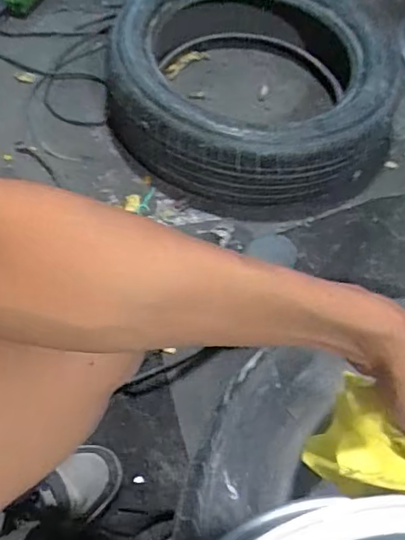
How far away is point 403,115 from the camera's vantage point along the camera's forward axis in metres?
1.05

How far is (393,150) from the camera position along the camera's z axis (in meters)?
0.99

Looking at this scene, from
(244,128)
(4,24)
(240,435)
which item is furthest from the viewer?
(4,24)

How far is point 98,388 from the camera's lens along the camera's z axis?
0.32 meters

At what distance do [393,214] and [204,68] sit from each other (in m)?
0.53

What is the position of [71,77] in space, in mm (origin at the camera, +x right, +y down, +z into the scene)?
(-271, -397, 1046)

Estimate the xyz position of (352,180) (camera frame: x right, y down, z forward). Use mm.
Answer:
(274, -165, 950)

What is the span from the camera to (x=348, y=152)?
812mm

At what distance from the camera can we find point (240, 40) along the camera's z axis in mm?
1071

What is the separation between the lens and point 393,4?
1294mm

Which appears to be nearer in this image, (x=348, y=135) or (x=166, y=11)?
(x=348, y=135)

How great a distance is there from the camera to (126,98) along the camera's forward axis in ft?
2.81

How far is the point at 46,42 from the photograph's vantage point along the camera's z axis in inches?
44.69

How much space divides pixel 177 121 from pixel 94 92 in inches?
11.48

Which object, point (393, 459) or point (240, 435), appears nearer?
point (393, 459)

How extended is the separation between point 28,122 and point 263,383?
2.484 ft

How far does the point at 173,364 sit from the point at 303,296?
489 mm

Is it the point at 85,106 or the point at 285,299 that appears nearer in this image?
the point at 285,299

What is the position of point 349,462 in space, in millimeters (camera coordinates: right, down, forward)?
(93, 121, 333)

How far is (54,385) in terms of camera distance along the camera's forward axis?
29.9cm

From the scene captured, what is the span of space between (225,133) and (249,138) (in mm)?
36

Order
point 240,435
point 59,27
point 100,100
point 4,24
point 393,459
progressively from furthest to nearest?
point 59,27 > point 4,24 > point 100,100 > point 240,435 > point 393,459

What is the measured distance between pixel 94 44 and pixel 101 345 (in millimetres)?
994
